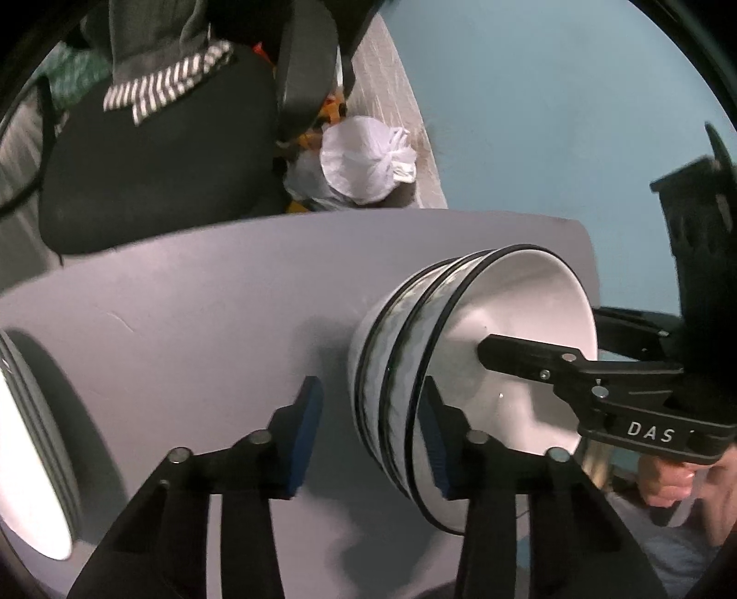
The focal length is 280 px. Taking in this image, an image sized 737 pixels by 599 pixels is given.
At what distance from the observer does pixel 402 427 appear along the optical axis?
73mm

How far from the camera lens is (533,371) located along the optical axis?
0.326 feet

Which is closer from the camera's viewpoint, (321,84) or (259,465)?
(259,465)

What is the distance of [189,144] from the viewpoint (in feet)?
0.94

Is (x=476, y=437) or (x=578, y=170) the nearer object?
(x=476, y=437)

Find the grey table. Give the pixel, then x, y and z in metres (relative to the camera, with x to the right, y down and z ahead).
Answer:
[207,300], at (-0.080, -0.005, 0.125)

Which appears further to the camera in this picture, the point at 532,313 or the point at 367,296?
the point at 367,296

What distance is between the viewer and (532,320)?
0.12 m

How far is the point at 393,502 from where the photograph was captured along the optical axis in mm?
160

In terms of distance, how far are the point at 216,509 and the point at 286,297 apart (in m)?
0.14

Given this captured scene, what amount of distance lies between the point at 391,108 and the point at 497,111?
13.37 inches

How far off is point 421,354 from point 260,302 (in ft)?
0.30

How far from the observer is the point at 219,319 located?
0.13m

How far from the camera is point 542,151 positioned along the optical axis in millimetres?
272

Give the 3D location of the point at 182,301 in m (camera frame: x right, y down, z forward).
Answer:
(-0.092, -0.005, 0.120)

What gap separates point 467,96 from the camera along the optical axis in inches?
13.74

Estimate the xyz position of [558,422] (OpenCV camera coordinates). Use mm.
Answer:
(95, 55, 108)

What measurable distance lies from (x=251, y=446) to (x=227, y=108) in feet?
1.45
